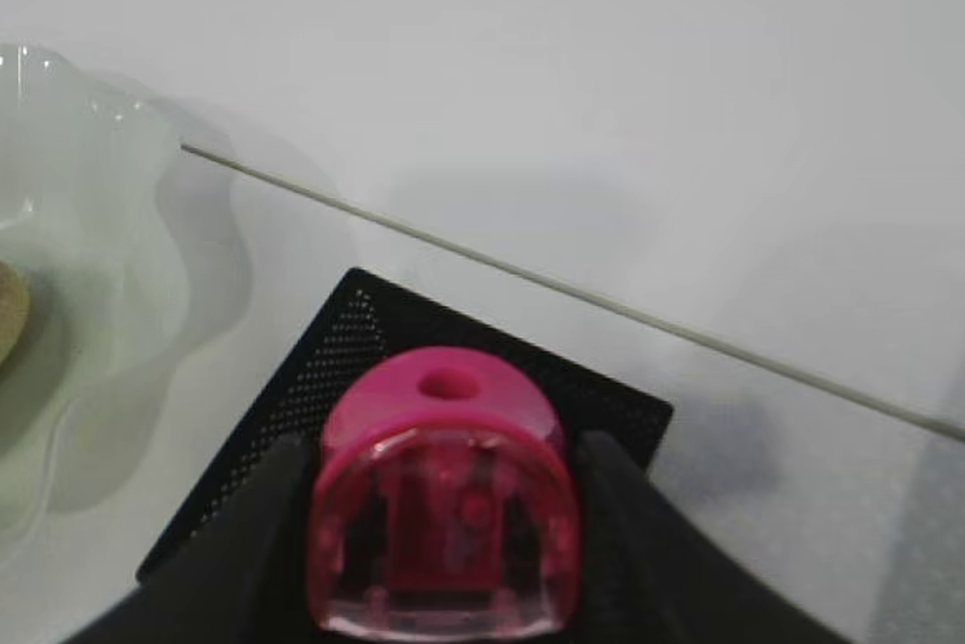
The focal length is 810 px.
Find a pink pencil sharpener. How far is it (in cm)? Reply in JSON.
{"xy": [443, 495], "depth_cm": 9.7}
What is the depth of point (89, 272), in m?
0.31
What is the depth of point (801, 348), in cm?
26.6
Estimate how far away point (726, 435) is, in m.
0.25
